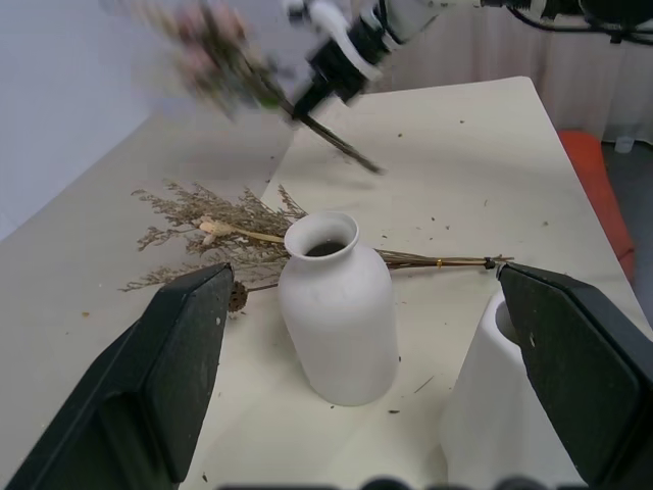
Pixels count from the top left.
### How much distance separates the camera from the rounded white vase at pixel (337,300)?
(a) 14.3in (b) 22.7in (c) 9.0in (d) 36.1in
c

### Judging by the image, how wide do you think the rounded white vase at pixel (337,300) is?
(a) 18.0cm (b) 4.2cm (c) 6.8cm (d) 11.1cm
c

